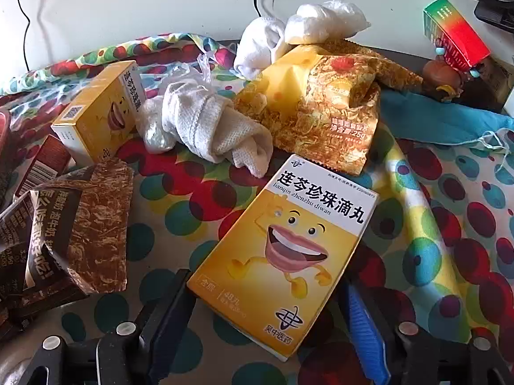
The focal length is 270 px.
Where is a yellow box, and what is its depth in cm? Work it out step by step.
Pixel: (282, 253)
Opposite edges: (239, 217), (336, 282)
Span in pixels = sqrt((336 - 239)^2 + (282 - 217)^2) = 117 px
True span: about 5.0 cm
Depth = focal length * true span / span in pixels = 270 * 5.0 / 117 = 11.5 cm
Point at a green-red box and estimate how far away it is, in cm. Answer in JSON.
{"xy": [455, 32], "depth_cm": 17.2}
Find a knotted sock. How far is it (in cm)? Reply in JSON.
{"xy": [219, 129], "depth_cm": 15.0}
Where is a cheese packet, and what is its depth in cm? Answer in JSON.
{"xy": [324, 108], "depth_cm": 16.3}
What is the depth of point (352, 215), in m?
0.120
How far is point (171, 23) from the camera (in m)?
0.294
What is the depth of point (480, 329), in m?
0.106
